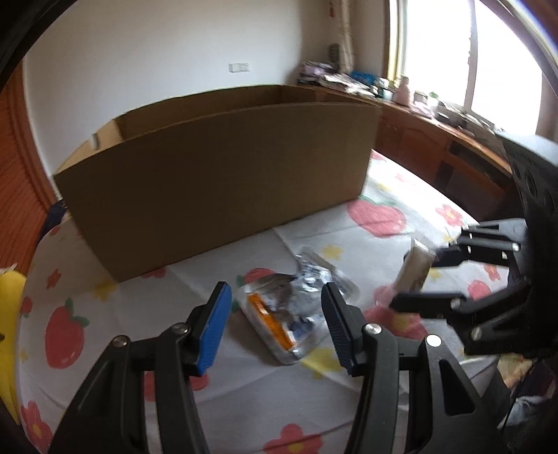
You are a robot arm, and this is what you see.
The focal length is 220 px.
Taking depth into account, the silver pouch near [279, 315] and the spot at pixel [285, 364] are 1.4 inches apart.
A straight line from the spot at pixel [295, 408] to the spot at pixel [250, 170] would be 6.6 inches long.
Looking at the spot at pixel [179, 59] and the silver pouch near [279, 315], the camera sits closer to the silver pouch near [279, 315].
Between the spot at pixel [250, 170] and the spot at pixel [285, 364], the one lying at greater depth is the spot at pixel [250, 170].
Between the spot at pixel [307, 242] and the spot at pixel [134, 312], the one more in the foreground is the spot at pixel [134, 312].
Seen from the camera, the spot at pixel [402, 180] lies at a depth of 11.9 inches.
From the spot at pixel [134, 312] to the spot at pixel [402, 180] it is 15.5 inches.
